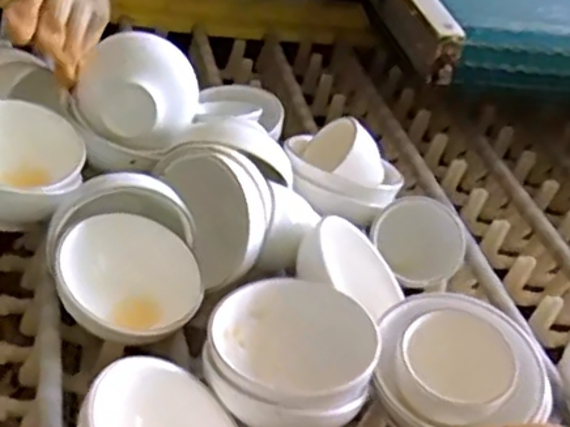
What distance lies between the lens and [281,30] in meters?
1.118

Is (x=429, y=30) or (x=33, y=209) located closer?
(x=33, y=209)

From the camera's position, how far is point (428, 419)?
557 mm

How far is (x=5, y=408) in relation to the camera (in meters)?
0.572

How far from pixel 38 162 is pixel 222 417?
0.990 ft

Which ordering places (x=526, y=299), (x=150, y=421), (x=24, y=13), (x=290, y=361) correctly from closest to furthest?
1. (x=150, y=421)
2. (x=290, y=361)
3. (x=24, y=13)
4. (x=526, y=299)

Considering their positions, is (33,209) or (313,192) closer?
(33,209)

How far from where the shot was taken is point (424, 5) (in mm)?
887

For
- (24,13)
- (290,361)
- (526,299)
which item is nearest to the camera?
(290,361)

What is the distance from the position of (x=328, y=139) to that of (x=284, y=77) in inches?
10.85

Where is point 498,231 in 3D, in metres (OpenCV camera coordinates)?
(0.214, 0.018, 0.857)

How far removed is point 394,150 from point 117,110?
0.375 m

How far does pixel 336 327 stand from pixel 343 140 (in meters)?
0.224

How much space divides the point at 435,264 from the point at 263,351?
20.9 cm

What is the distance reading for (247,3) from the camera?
112.6 centimetres

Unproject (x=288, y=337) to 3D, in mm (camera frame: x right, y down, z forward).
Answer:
(1, 92, 596)

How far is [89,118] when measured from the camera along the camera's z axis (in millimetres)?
714

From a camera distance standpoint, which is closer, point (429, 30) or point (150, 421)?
point (150, 421)

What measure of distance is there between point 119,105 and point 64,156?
2.92 inches

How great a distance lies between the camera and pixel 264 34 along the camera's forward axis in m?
1.112

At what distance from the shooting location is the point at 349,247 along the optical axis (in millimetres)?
694

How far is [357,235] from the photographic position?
696 mm

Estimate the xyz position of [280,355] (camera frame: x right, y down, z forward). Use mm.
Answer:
(-5, 105, 593)
